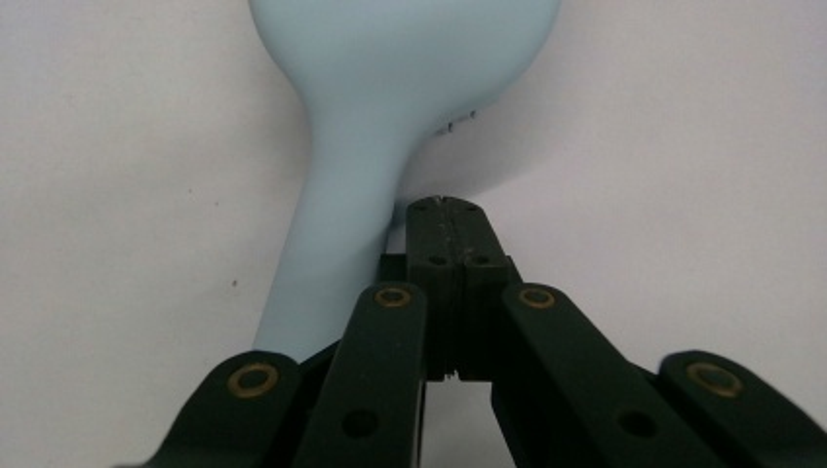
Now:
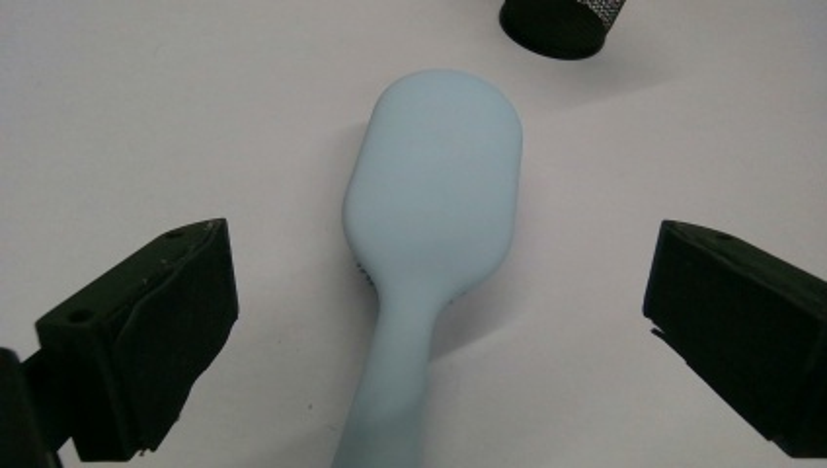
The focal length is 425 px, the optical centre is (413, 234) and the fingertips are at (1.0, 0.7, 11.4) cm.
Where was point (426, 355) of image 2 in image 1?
[385, 216]
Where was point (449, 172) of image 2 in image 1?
out of view
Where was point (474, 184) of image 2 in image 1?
out of view
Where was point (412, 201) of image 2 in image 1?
out of view
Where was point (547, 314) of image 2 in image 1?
[599, 153]
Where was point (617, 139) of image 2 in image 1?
out of view
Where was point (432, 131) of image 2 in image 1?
out of view
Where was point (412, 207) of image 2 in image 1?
out of view
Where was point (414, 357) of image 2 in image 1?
[361, 221]
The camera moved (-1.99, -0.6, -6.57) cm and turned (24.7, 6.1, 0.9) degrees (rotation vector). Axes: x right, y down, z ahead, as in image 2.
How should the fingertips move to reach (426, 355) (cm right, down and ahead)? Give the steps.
In image 1: (385, 216)
Lens distortion: small
With the camera's turn undone = (385, 216) rotated by (-24.7, -6.1, -0.9) degrees = (335, 410)
Shift in x = 335 − 426 = -91 px
Pixels from centre = 335 − 413 = -78 px
Depth = (focal length × move right − pixels from centre × move ahead) / shift = (425 × (-1.99) − (-78) × (-6.57)) / (-91) = (-845.75 − 512.46) / (-91) = -1358.21 / (-91) = 14.9 cm
Right of the camera = (x − centre x) × depth / focal length = (426 − 413) × 14.9 / 425 = 0.5 cm
Down from the camera = (y − centre y) × depth / focal length = (355 − 234) × 14.9 / 425 = 4.2 cm
Offset = (right, down, depth) − fingertips = (0.5, 4.2, 14.9) − (1.0, 0.7, 11.4) = (-0.5, 3.5, 3.5) cm
Would closing now pinch that exact spot? no
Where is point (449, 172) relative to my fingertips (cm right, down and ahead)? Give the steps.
In image 1: out of view, so can't triangulate
Estimated depth ≈ 17.7 cm
Right of the camera = (x − centre x) × depth / focal length = (449 − 413) × 17.7 / 425 = 1.5 cm
Down from the camera = (y − centre y) × depth / focal length = (172 − 234) × 17.7 / 425 = -2.6 cm
Offset = (right, down, depth) − fingertips = (1.5, -2.6, 17.7) − (1.0, 0.7, 11.4) = (0.5, -3.3, 6.3) cm
Would closing now pinch that exact spot? no
